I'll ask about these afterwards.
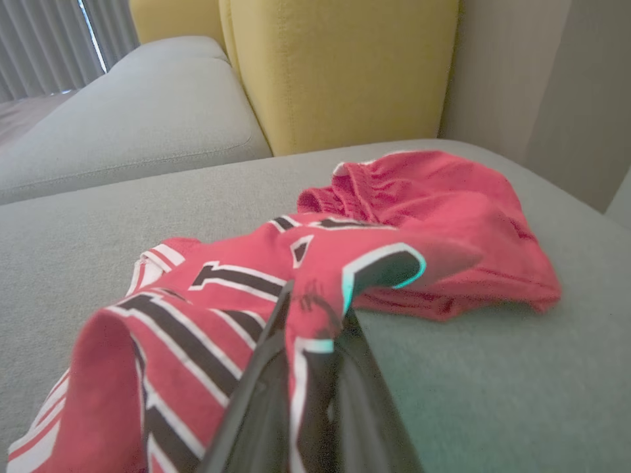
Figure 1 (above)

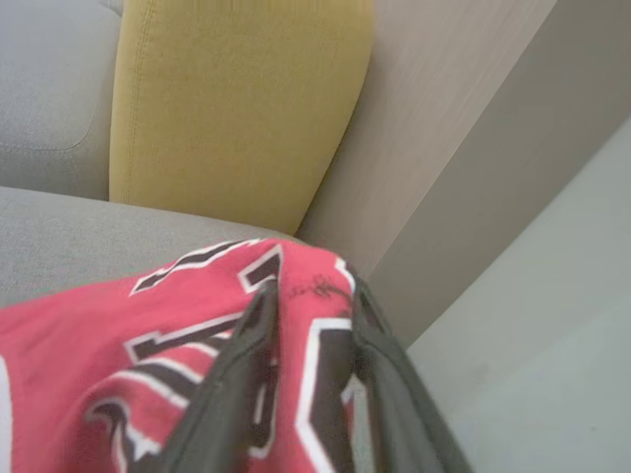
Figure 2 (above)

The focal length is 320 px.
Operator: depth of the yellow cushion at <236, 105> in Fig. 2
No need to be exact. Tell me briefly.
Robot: I'd say 0.40 meters.
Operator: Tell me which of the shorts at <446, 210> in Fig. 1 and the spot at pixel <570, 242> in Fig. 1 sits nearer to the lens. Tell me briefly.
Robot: That would be the shorts at <446, 210> in Fig. 1.
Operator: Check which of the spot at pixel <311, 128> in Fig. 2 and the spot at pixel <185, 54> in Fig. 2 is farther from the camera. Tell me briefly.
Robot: The spot at pixel <311, 128> in Fig. 2 is the more distant one.
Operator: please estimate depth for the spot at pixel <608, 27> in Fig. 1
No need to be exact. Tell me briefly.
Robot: It's about 0.40 meters away.
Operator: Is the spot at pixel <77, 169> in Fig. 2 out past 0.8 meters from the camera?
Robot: no
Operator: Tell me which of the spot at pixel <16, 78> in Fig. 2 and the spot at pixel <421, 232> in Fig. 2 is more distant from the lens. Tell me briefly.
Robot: Farther: the spot at pixel <16, 78> in Fig. 2
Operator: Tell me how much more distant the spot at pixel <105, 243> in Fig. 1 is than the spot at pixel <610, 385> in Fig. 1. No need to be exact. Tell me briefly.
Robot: My estimate is 0.11 meters.
